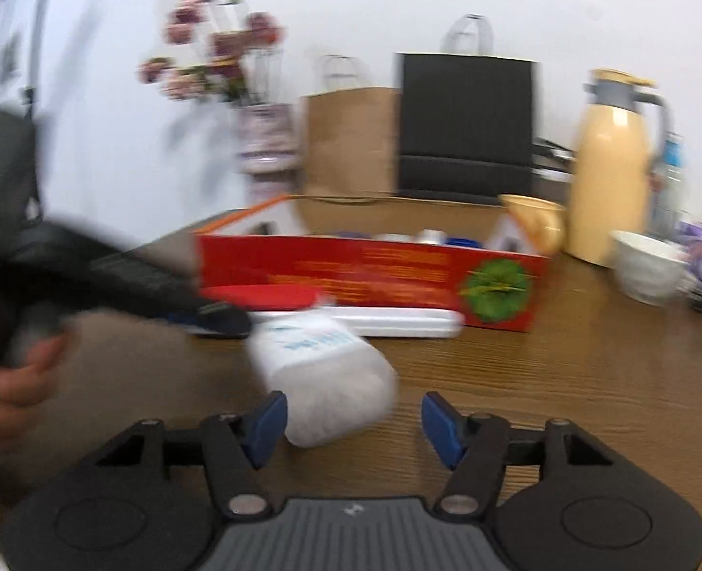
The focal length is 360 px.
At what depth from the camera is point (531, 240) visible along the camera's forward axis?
12.32 inches

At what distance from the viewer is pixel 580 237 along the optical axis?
46.8 centimetres

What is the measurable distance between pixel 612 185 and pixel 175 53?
1054 millimetres

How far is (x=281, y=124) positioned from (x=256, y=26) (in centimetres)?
21.7

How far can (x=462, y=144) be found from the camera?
0.574 meters

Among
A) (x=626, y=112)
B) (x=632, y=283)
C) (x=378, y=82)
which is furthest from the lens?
(x=378, y=82)

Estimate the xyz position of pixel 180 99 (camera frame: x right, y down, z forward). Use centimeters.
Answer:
(-34.1, -38.0, 59.7)

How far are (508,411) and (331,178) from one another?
1.997 feet

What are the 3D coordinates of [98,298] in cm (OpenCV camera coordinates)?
(-10.8, 0.4, 12.7)

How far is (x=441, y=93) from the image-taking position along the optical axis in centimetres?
55.5

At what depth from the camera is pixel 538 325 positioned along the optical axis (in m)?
0.298

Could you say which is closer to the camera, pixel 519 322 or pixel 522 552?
pixel 522 552

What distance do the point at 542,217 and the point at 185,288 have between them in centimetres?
46.2

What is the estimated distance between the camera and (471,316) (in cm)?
29.2

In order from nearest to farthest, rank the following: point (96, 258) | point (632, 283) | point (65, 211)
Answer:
point (96, 258) < point (632, 283) < point (65, 211)

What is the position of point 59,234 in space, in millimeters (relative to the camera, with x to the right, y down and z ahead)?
(-113, -23, 105)

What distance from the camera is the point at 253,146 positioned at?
67.7 centimetres

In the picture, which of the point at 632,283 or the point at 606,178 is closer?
the point at 632,283

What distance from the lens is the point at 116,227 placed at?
1061 mm

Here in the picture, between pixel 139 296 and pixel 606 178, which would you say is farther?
pixel 606 178

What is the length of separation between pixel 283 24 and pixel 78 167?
0.942 metres

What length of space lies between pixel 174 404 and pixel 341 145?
60.3cm

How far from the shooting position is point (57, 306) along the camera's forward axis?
0.132 metres
